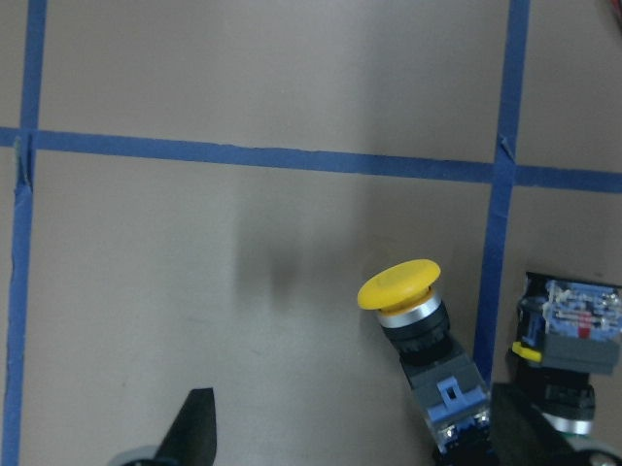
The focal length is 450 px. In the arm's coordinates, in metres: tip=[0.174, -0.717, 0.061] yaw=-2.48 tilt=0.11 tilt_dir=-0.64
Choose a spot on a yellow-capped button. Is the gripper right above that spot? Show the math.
Yellow-capped button: pixel (398, 288)
Where the gripper would land: (343, 348)
Offset right in the image ≈ 0.022 m
Offset up in the image ≈ 0.035 m
Image right, in the arm's axes = (cos(yaw), sin(yaw)) = (cos(-2.48), sin(-2.48)) = (-0.789, -0.614)
Image up, in the arm's axes = (-sin(yaw), cos(yaw)) = (0.614, -0.789)
Move = offset right · image right + offset up · image up = 0.022 · (-0.789, -0.614) + 0.035 · (0.614, -0.789) = (0.004, -0.041) m
Goal = tip + move = (0.174, -0.717) + (0.004, -0.041) = (0.178, -0.758) m
Distance to move = √(0.004² + (-0.041)²) = 0.041 m
Lined up (within 0.02 m)? 0.041 ≥ 0.02, so no
